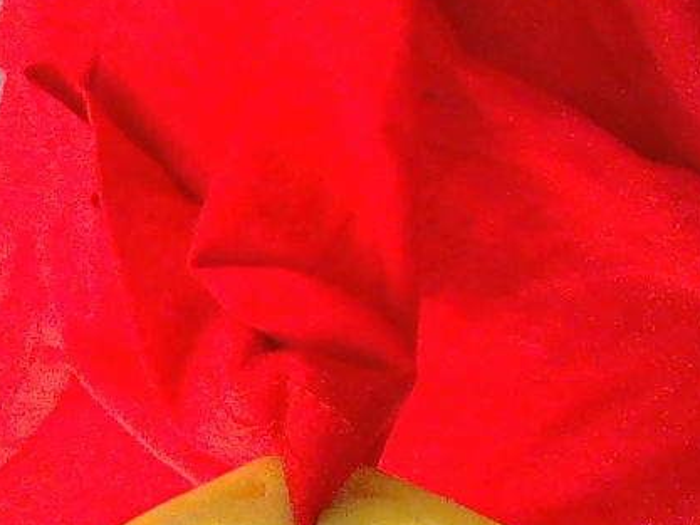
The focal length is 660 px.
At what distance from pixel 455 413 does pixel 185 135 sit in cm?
10.6

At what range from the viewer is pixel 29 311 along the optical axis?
0.271 meters

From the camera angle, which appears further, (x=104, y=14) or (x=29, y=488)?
(x=29, y=488)

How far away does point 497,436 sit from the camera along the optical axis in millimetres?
172

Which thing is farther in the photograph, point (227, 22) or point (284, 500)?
point (227, 22)

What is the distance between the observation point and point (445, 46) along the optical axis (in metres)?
0.146

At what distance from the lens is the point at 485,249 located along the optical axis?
0.159 metres

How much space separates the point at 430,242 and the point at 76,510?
0.246 m

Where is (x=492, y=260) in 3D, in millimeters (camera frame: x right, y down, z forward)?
(34, 0, 159)

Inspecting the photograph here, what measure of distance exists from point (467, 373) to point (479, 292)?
22 millimetres

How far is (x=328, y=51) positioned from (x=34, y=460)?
10.99 inches

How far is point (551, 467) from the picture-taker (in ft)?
0.547

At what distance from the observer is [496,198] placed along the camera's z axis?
153 mm

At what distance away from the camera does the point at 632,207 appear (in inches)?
5.36

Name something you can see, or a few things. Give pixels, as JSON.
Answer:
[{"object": "red cloth", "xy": [339, 265]}]

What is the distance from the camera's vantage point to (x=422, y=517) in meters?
0.074

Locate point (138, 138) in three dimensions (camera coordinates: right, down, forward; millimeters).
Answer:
(-63, -37, 190)

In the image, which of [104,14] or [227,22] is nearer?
[227,22]
